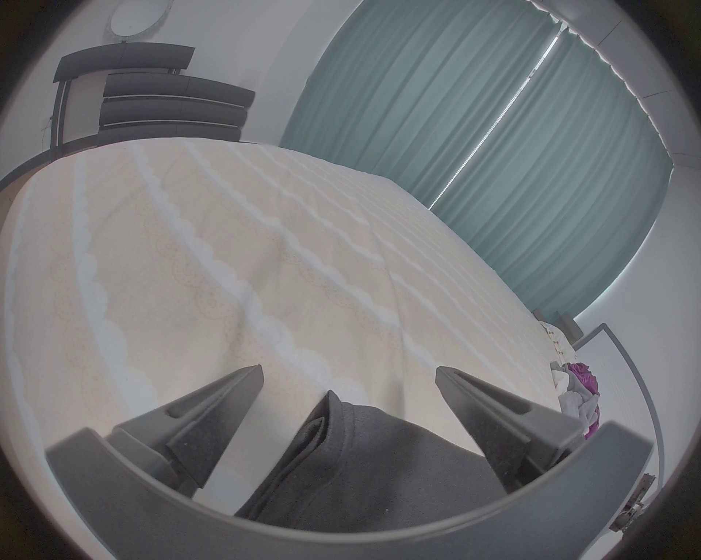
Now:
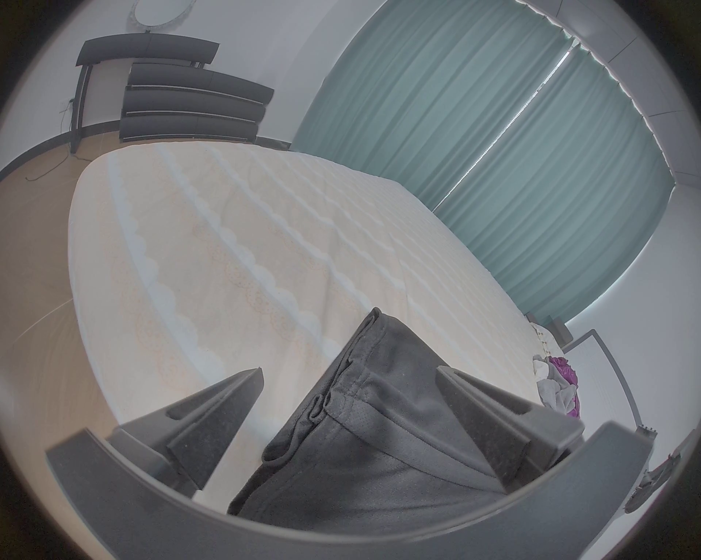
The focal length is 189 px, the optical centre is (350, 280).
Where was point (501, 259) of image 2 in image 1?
[506, 255]
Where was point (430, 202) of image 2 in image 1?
[425, 198]
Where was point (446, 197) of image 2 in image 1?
[442, 193]
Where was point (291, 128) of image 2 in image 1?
[276, 131]
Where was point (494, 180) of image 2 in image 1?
[492, 171]
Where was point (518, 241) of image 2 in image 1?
[521, 235]
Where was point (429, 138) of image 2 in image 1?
[420, 131]
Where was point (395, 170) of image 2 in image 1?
[386, 167]
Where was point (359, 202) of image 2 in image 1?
[336, 196]
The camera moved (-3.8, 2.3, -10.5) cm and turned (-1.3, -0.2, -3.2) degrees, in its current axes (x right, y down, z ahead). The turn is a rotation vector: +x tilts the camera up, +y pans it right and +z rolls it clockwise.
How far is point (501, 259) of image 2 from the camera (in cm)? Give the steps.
In image 1: (506, 255)
Lens distortion: too large to triangulate
Depth by eye ≈ 130.0 cm
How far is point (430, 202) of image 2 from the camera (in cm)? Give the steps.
In image 1: (425, 198)
Lens distortion: too large to triangulate
Depth by eye ≈ 142.7 cm
